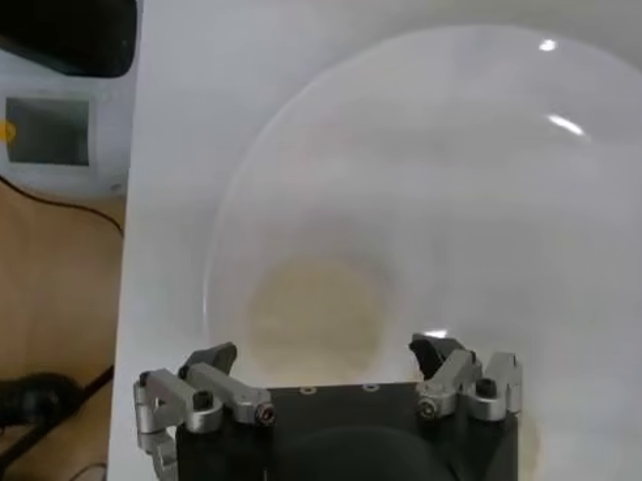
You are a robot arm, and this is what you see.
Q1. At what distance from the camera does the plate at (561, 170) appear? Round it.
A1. 0.27 m from the camera.

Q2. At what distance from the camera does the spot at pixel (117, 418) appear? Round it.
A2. 0.27 m from the camera.

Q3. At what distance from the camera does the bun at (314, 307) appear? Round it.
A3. 0.27 m from the camera.

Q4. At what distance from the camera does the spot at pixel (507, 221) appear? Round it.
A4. 0.27 m from the camera.

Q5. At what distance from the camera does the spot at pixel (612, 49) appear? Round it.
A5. 0.28 m from the camera.

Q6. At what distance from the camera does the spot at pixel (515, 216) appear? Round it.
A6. 0.27 m from the camera.

